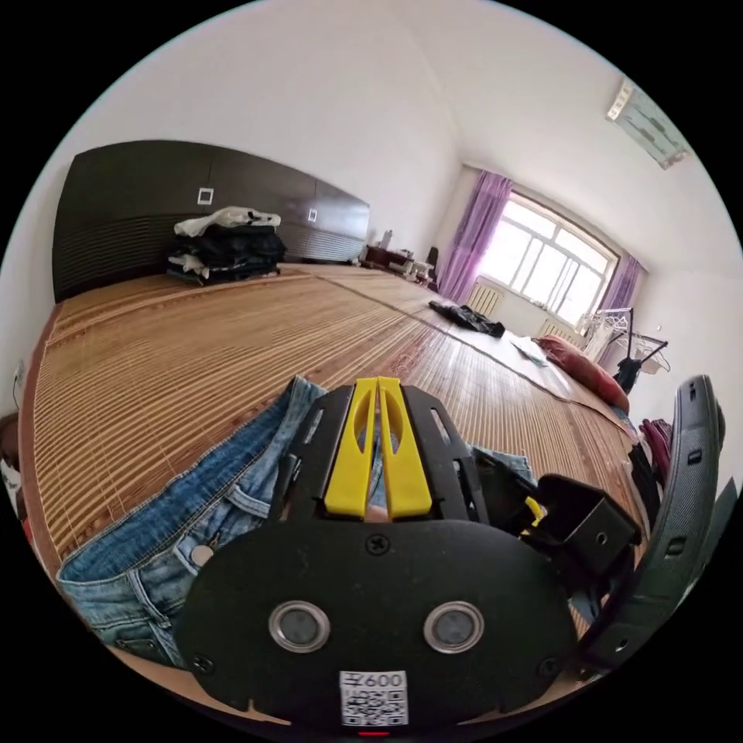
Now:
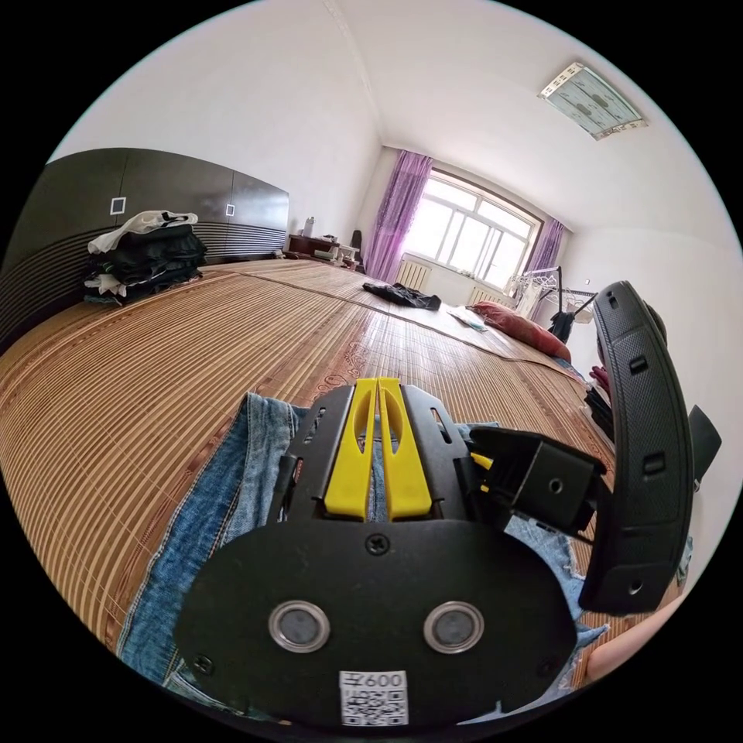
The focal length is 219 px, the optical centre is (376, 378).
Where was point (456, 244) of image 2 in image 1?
[531, 273]
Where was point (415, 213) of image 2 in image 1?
[492, 235]
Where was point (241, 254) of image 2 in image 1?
[319, 257]
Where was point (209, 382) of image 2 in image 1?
[268, 362]
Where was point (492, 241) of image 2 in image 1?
[568, 273]
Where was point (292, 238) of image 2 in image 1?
[369, 249]
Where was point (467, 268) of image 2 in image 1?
[540, 299]
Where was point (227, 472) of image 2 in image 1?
[262, 432]
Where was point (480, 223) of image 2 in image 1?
[558, 252]
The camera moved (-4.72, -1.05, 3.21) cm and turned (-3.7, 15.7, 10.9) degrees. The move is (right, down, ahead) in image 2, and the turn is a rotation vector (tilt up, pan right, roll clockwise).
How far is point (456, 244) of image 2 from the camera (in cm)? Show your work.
Same point in image 1: (531, 273)
Lens distortion: too large to triangulate
Estimated depth ≈ 428.8 cm
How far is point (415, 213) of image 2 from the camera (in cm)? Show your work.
Same point in image 1: (492, 235)
Lens distortion: too large to triangulate
Estimated depth ≈ 385.8 cm
